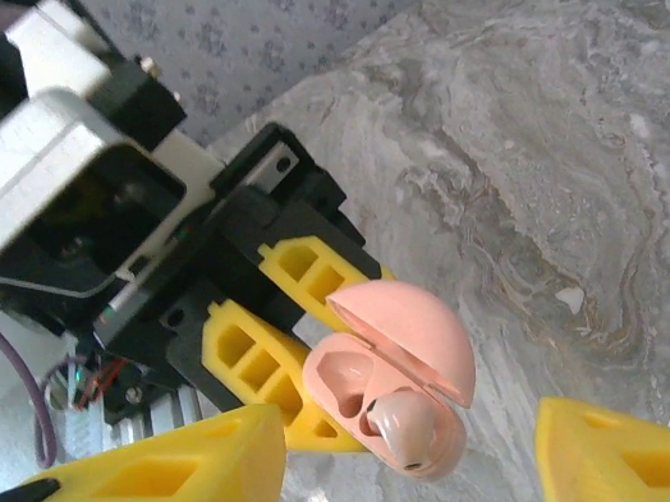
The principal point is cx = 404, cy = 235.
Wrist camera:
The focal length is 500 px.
If the camera's axes are x right, y down, z forward, what are the coordinates of the white earbud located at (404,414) relative to the camera, in centimetres?
Answer:
(0.0, 4.1, 11.3)
